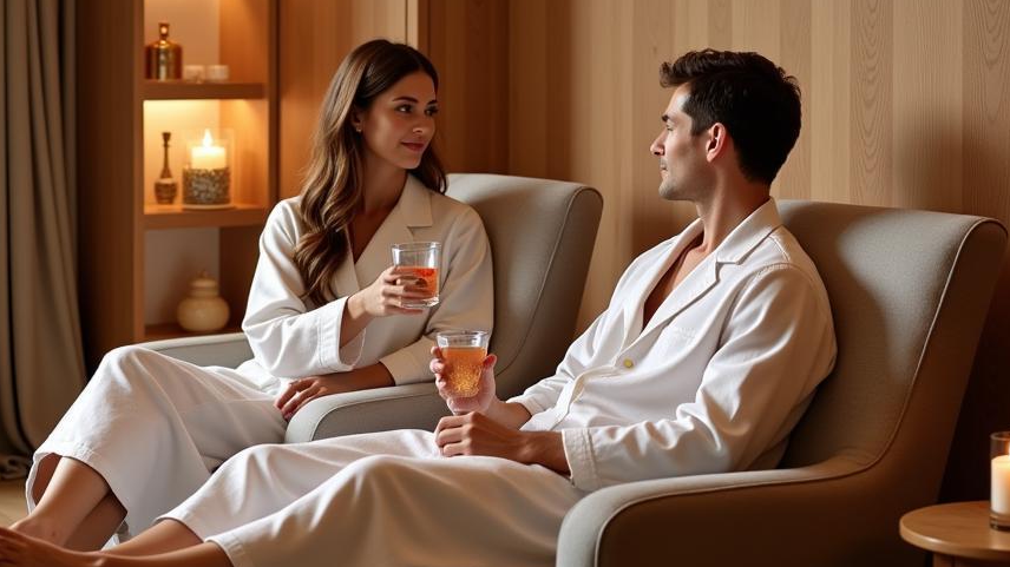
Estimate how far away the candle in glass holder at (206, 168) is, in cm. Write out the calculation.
Edges: (206, 129), (206, 207)
Physical span ≈ 22.1 cm
Span in the image = 207 − 129 = 78 px
Focal length ≈ 1760 px
Distance = focal length × physical span / span in the image = 1760 × 22.1 / 78 = 498.7 cm
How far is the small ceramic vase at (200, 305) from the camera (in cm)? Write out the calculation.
Edges: (203, 275), (203, 334)
Physical span ≈ 17.1 cm
Span in the image = 334 − 275 = 59 px
Distance = focal length × physical span / span in the image = 1760 × 17.1 / 59 = 510.1 cm
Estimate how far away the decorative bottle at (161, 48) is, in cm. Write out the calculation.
Edges: (164, 22), (164, 82)
Physical span ≈ 17.0 cm
Span in the image = 82 − 22 = 60 px
Distance = focal length × physical span / span in the image = 1760 × 17.0 / 60 = 498.7 cm
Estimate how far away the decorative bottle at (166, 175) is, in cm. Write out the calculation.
Edges: (166, 131), (166, 206)
Physical span ≈ 21.5 cm
Span in the image = 206 − 131 = 75 px
Distance = focal length × physical span / span in the image = 1760 × 21.5 / 75 = 504.5 cm
